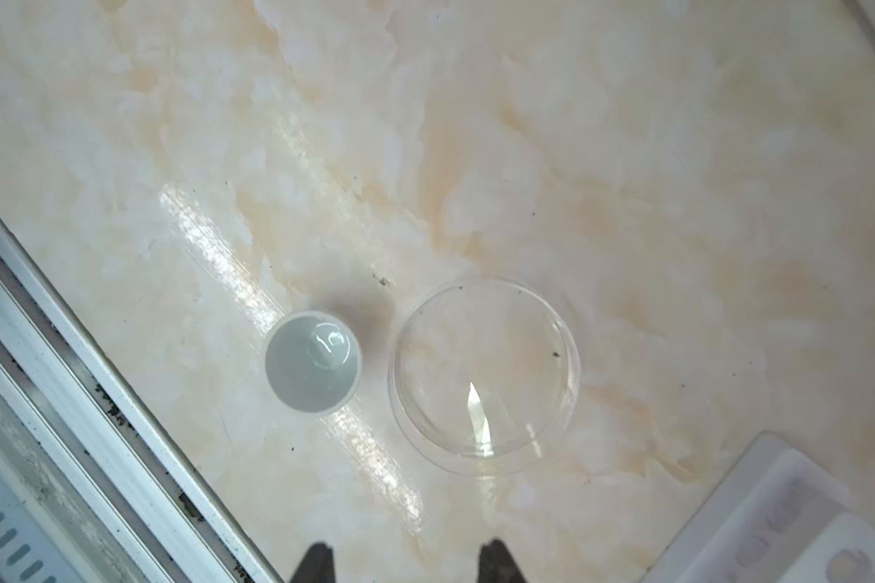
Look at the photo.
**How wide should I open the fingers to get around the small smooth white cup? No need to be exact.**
roughly 4 cm

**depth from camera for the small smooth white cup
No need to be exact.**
roughly 21 cm

